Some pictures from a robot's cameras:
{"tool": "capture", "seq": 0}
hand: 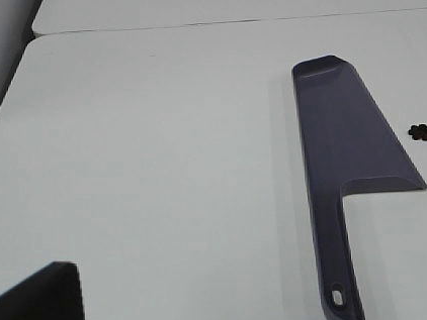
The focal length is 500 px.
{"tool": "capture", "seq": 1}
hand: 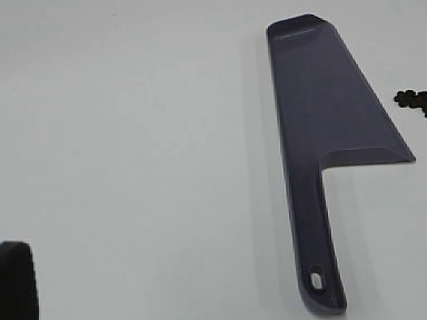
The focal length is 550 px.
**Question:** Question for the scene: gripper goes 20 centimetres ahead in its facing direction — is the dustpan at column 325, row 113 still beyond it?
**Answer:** yes

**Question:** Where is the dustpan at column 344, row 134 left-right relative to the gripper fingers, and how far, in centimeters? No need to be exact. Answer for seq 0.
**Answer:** Approximately 9 centimetres to the right.

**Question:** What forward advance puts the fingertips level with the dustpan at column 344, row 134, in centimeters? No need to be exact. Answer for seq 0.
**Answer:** About 41 centimetres.

